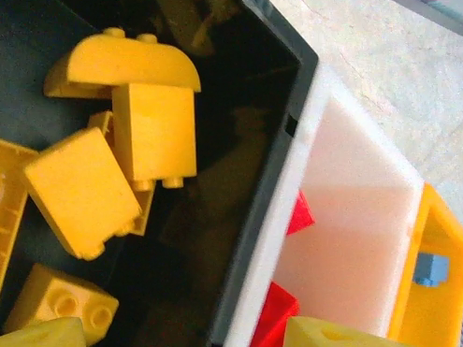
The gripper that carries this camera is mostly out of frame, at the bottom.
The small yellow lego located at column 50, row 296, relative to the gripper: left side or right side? left
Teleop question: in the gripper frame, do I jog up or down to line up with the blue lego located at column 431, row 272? down
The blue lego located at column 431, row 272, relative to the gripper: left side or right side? right
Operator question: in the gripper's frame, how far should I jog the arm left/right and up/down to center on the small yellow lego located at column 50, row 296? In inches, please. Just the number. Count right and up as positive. -2.0, -0.9
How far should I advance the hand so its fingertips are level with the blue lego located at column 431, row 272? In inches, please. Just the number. 5.9
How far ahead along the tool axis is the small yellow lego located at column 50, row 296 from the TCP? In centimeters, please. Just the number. 4.0
